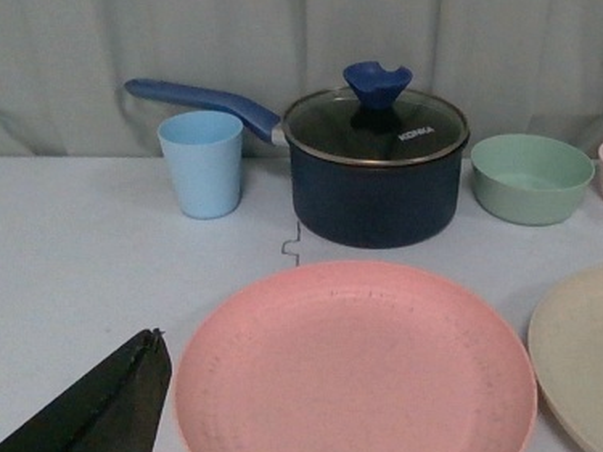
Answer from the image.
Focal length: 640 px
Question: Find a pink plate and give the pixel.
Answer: (357, 391)

